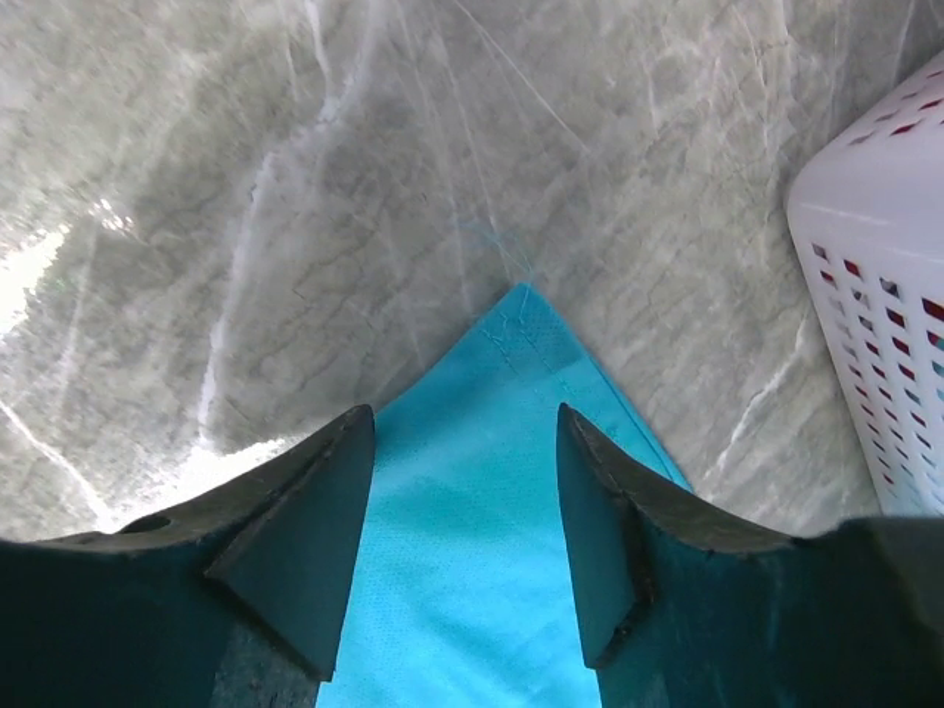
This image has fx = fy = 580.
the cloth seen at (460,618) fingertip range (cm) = 8.7
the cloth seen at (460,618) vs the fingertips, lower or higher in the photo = lower
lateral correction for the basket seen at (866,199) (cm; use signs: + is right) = 10.2
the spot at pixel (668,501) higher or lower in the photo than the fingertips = lower
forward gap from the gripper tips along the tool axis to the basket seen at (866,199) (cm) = 4.2
